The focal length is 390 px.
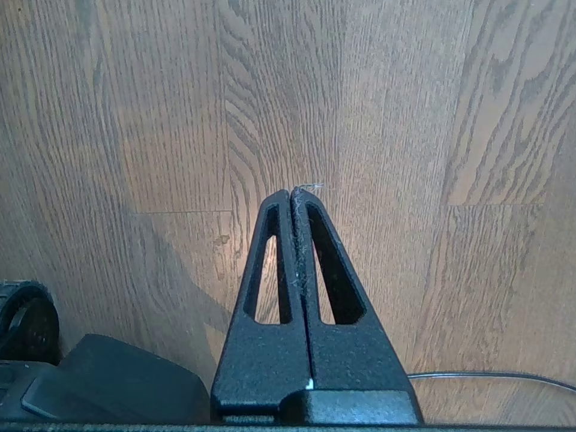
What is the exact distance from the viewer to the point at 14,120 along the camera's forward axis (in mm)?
412

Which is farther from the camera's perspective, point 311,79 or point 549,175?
point 549,175

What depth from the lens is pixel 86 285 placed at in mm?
503

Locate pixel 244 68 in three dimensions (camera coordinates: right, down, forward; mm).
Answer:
(-47, -155, 404)

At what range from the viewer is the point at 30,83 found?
1.304 ft

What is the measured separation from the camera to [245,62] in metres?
0.402

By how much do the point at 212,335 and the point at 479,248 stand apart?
374 mm

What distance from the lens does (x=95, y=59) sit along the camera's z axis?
392 mm

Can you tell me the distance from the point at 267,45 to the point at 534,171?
336 millimetres

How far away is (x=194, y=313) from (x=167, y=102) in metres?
0.284

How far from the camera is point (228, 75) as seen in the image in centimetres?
40.6

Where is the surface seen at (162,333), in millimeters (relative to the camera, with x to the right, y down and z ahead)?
(-182, 169, 539)

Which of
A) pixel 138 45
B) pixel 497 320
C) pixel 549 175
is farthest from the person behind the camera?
pixel 497 320

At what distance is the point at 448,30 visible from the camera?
0.398 metres

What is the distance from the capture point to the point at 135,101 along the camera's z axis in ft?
1.351

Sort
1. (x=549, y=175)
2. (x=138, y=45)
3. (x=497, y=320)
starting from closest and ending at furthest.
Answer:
(x=138, y=45)
(x=549, y=175)
(x=497, y=320)

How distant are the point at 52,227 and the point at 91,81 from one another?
19.5cm

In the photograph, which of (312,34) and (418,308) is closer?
(312,34)

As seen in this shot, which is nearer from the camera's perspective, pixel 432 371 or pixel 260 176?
pixel 260 176

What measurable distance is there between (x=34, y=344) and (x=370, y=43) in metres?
0.527

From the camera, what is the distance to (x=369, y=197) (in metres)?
0.466

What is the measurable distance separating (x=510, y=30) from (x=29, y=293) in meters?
0.620

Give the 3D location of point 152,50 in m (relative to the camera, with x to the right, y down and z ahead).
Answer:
(-0.143, -0.173, 0.392)
